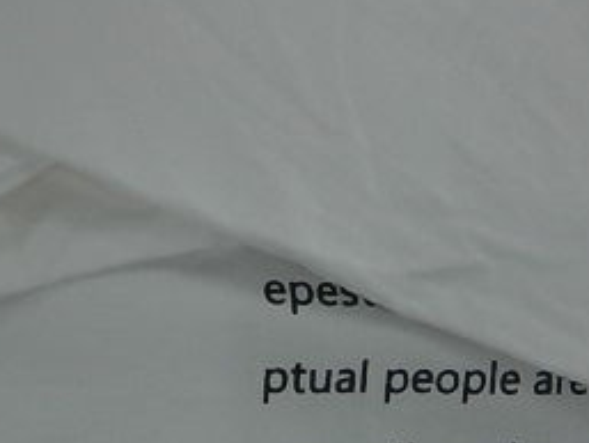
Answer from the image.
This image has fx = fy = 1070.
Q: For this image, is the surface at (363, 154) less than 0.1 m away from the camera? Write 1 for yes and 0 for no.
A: 0
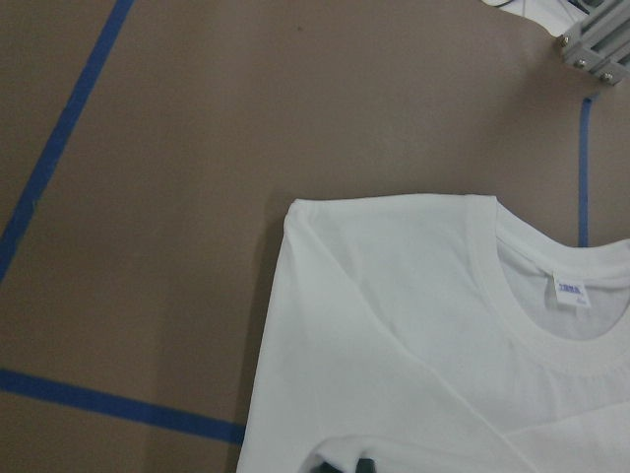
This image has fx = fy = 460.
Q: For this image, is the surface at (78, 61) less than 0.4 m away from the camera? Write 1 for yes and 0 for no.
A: 1
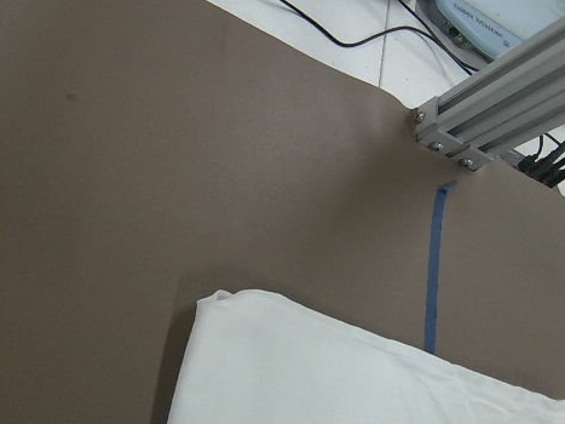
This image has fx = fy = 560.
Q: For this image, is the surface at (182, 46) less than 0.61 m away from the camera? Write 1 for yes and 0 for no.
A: 1
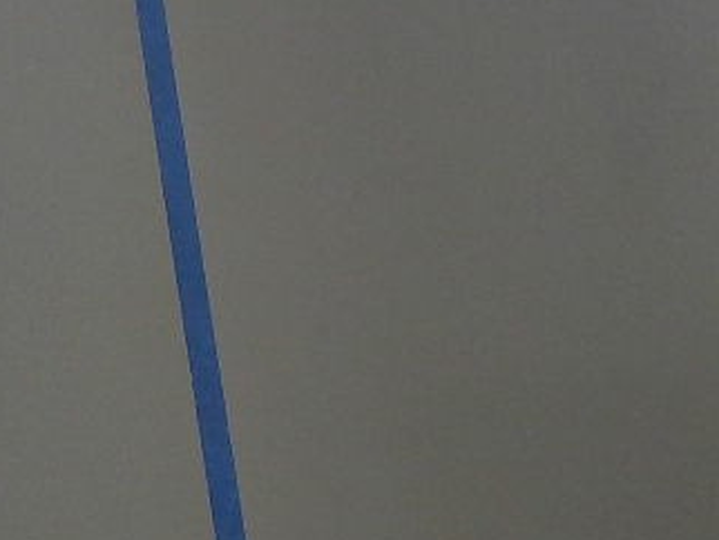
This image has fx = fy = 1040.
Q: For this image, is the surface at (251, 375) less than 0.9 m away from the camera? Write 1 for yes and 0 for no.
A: 1
